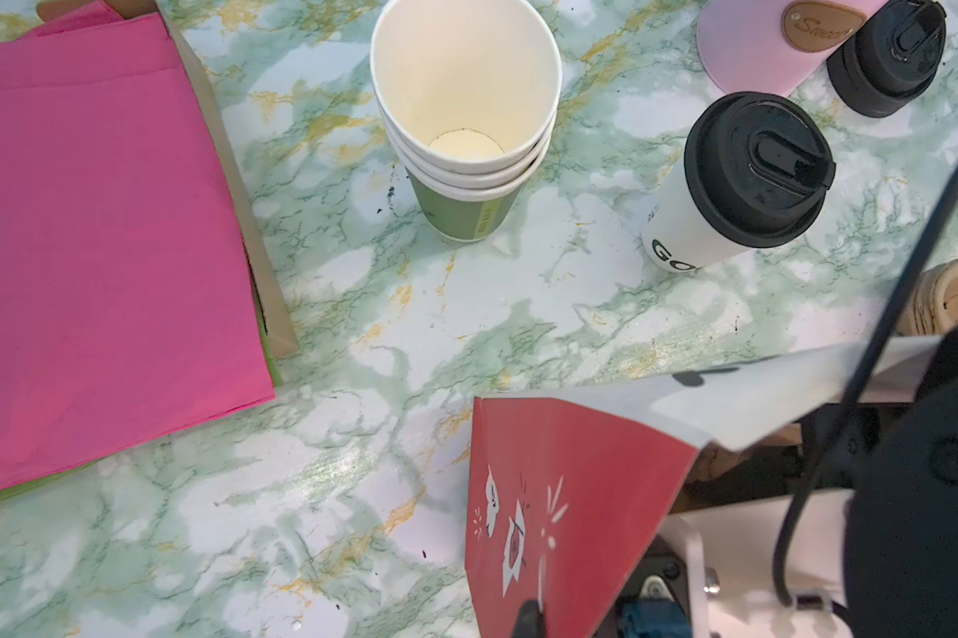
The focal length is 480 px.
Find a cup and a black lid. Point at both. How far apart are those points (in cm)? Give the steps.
Cup: at (466, 72), depth ~ 27.3 cm
Black lid: at (755, 158), depth ~ 26.8 cm
Gap across the image ~ 17.0 cm
Depth gap = 27.3 - 26.8 = 0.5 cm
Straight-line distance = sqrt(gap across the image**2 + depth gap**2) = sqrt(17.0**2 + 0.5**2) = 17.0 cm
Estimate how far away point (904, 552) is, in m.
0.079
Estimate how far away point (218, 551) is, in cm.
30.5
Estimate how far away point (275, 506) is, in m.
0.314
